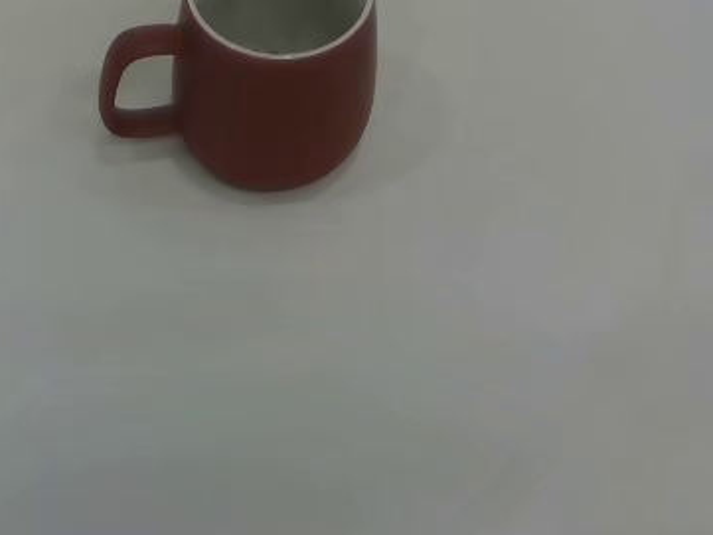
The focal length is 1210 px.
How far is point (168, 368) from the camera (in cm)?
52.3
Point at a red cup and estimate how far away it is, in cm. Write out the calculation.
Pixel: (305, 111)
Edges: (103, 71), (374, 71)
Size in pixels = 374 − 103 = 271 px
Real size ≈ 11.7 cm
Depth = focal length × real size / size in pixels = 1210 × 11.7 / 271 = 52.2 cm
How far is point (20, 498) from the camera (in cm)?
49.8
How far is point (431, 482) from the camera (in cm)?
50.0
